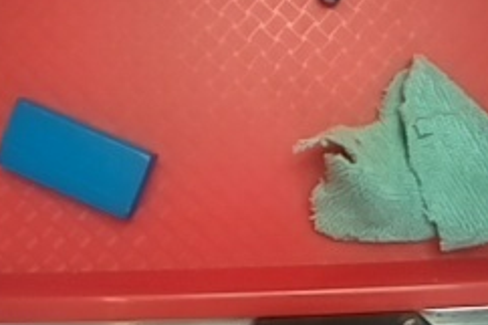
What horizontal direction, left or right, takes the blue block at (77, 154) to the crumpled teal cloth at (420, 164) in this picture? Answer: Right.
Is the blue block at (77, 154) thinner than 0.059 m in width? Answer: Yes.
